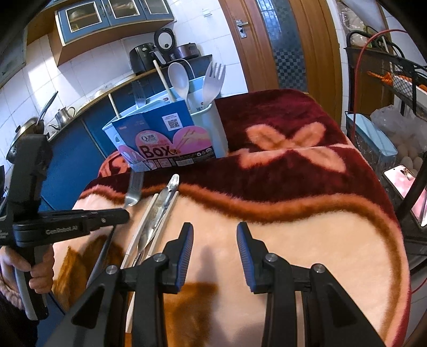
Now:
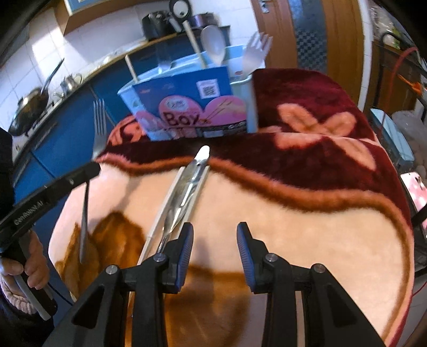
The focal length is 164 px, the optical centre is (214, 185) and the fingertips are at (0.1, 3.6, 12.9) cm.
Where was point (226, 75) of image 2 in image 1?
[186, 108]
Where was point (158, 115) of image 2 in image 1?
[136, 148]
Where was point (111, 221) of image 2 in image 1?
[98, 244]
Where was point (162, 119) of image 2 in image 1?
[139, 152]
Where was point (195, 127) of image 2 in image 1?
[168, 158]
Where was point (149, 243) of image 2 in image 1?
[126, 260]
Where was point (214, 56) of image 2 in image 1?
[180, 90]
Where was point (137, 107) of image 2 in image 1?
[119, 142]
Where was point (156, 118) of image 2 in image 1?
[135, 152]
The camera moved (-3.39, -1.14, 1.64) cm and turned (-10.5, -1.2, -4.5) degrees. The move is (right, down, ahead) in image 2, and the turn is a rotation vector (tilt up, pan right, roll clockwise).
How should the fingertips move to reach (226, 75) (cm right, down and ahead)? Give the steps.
Same point in image 1: (186, 108)
Lens distortion: too large to triangulate
Depth ≈ 13.6 cm
Right of the camera ≈ 1.3 cm
Down from the camera ≈ -10.9 cm
From the fingertips = (right, down, depth) − fingertips = (1.3, -10.9, 13.6) − (0.1, 3.6, 12.9) = (1.2, -14.5, 0.7) cm
If I closed now, would that point be between the fingertips? no
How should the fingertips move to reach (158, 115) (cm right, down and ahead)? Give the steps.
Same point in image 1: (136, 148)
Lens distortion: too large to triangulate
Depth ≈ 20.0 cm
Right of the camera ≈ -7.6 cm
Down from the camera ≈ -9.6 cm
From the fingertips = (right, down, depth) − fingertips = (-7.6, -9.6, 20.0) − (0.1, 3.6, 12.9) = (-7.7, -13.2, 7.1) cm
If I closed now, would that point be between the fingertips? no
